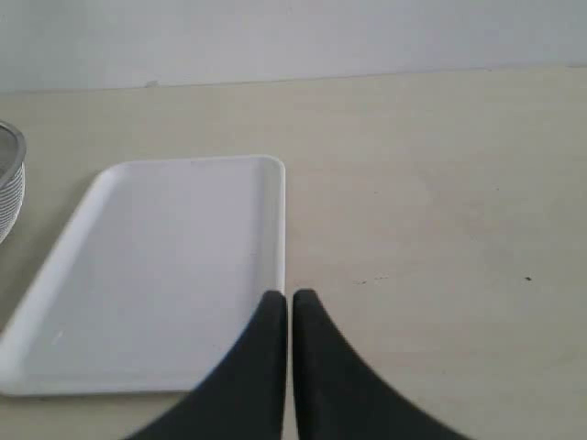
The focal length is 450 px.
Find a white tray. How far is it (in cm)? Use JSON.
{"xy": [153, 279], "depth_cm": 38.3}
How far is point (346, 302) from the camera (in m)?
0.350
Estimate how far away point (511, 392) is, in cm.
28.7
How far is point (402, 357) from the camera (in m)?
0.310
